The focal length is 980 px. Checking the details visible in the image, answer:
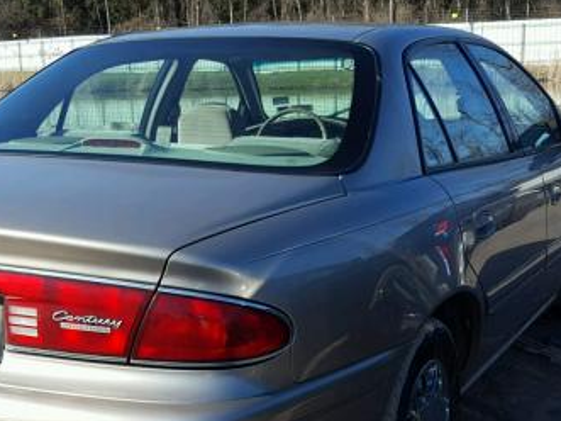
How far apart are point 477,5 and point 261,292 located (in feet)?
202

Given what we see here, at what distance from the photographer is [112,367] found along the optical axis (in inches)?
91.5

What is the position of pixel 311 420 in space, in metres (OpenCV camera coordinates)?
(0.08, 0.53, 2.45)

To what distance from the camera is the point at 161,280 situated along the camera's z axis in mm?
2309

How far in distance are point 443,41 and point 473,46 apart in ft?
1.49

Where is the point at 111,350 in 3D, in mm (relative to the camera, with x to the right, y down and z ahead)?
(-407, 335, 2324)

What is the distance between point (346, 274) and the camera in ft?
8.60

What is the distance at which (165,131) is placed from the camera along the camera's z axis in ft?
11.7

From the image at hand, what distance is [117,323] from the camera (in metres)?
2.31

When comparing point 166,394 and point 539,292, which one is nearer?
point 166,394

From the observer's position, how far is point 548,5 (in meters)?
60.2

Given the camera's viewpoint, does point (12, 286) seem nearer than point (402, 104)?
Yes

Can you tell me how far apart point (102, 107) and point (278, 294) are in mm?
1696

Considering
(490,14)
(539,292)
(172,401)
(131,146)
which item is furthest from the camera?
(490,14)

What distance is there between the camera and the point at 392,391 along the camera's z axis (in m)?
2.88

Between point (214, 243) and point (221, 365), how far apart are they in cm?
30

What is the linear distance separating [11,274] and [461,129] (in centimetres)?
203

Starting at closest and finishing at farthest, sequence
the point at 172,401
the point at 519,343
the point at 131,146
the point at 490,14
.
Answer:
the point at 172,401 < the point at 131,146 < the point at 519,343 < the point at 490,14

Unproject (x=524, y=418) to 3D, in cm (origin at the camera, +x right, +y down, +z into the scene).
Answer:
(107, 91, 435)

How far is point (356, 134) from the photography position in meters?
3.13

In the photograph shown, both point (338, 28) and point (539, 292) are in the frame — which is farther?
point (539, 292)

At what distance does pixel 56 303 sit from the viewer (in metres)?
2.35

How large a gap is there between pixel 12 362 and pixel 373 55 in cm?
171
